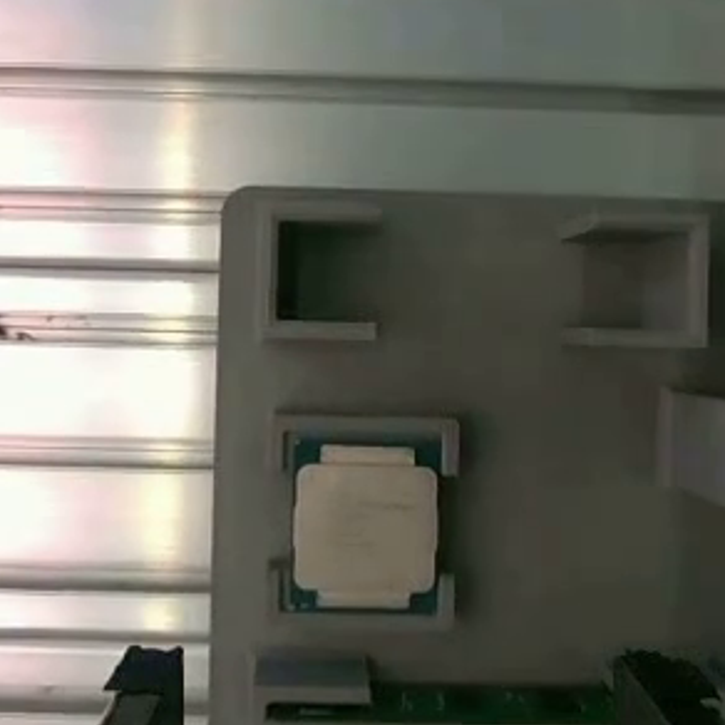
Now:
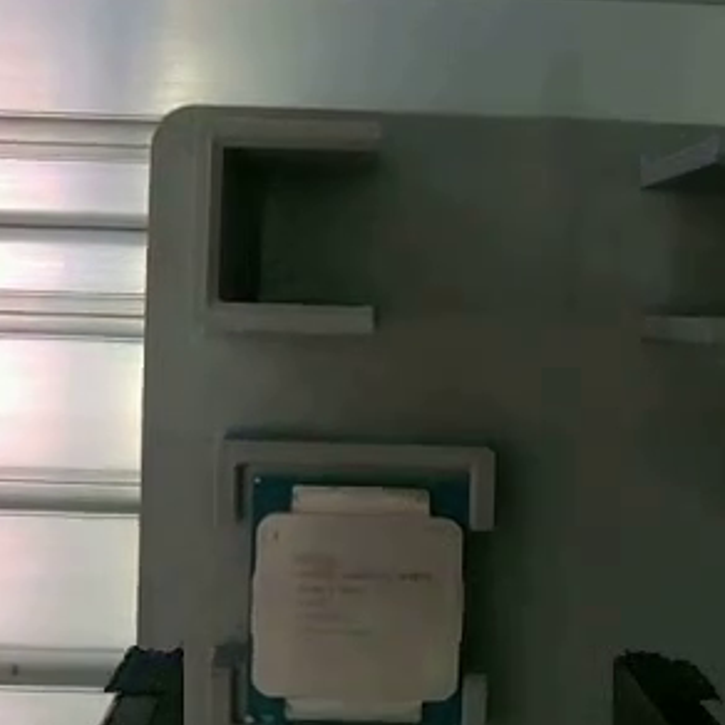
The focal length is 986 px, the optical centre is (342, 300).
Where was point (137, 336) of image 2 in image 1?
[212, 345]
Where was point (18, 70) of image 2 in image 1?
[126, 161]
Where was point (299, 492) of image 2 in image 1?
[325, 450]
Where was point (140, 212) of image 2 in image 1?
[213, 259]
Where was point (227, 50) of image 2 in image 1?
[273, 146]
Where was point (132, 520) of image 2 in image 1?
[209, 474]
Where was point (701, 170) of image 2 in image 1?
[592, 230]
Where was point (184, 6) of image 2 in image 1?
[242, 116]
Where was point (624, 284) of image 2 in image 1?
[548, 306]
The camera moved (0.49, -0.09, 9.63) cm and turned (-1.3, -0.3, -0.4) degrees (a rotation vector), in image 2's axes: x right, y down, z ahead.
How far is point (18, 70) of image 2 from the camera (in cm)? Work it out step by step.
Match in image 1: (126, 161)
Lens distortion: small
With the camera's turn undone = (126, 161) rotated by (1.3, 0.3, 0.4) degrees = (132, 137)
Disparity in x = 132 - 18 = 114 px
Pixels from centre = 132 - 342 = -210 px
Depth = (focal length * move right - pixels from centre * move ahead) / disparity = (986 * 0.49 - (-210) * 9.63) / 114 = (483.14 - (-2022.3)) / 114 = 2505.44 / 114 = 22.0 cm
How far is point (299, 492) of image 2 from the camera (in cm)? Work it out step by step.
Match in image 1: (325, 450)
Lens distortion: small
With the camera's turn undone = (325, 450) rotated by (1.3, 0.3, 0.4) degrees = (329, 427)
Disparity in y = 427 - 492 = -65 px
Pixels from centre = 427 - 300 = 127 px
Depth = (focal length * move down - pixels from centre * move ahead) / disparity = (986 * (-0.09) - 127 * 9.63) / (-65) = (-88.74 - 1223.01) / (-65) = -1311.75 / (-65) = 20.2 cm
